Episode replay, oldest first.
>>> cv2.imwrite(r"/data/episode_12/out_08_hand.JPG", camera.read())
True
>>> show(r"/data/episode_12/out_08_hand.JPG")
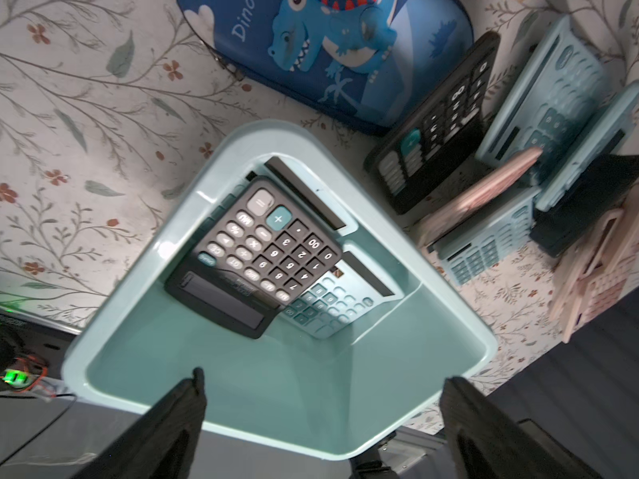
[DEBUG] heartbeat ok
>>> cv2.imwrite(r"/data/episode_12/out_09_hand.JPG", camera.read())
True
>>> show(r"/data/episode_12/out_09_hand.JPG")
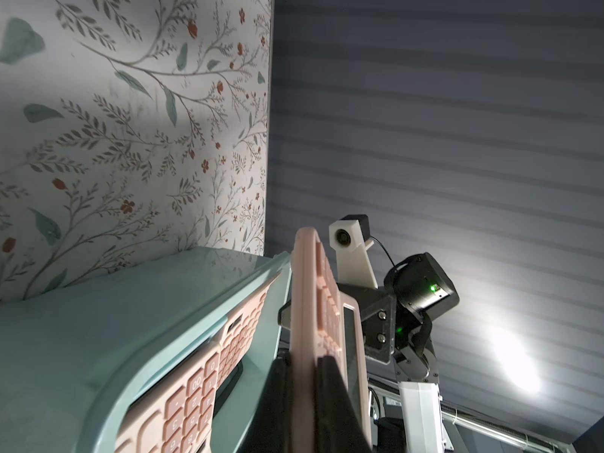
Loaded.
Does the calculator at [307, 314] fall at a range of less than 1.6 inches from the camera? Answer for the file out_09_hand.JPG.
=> no
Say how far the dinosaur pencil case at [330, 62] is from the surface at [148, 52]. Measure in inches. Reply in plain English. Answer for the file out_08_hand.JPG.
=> ~5.6 inches
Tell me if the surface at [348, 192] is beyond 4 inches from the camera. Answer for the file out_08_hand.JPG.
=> yes
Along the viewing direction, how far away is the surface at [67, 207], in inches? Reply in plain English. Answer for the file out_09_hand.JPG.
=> That's 8.0 inches.
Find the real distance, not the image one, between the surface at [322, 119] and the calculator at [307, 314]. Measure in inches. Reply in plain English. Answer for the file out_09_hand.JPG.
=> Approximately 21.2 inches.
